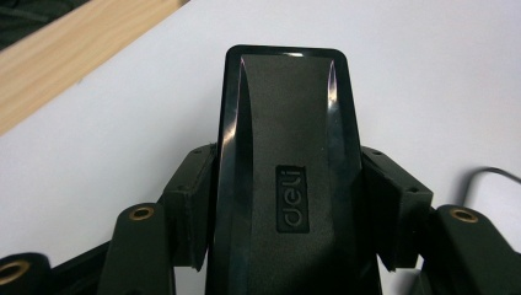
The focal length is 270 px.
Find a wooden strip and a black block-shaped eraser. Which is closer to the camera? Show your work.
Wooden strip: at (60, 55), depth ≈ 16.8 cm
Black block-shaped eraser: at (285, 153), depth ≈ 8.2 cm
Compare the depths: 8.2 < 16.8
Closer: black block-shaped eraser
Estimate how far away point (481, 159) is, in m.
0.177
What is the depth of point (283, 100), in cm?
8.9
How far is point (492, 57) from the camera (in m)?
0.226
